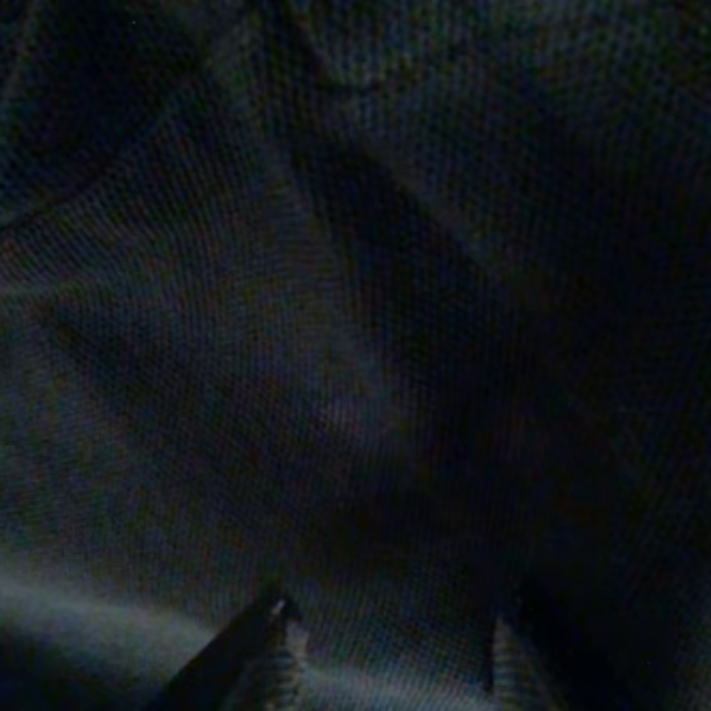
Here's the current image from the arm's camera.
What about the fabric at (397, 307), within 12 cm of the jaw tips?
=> yes
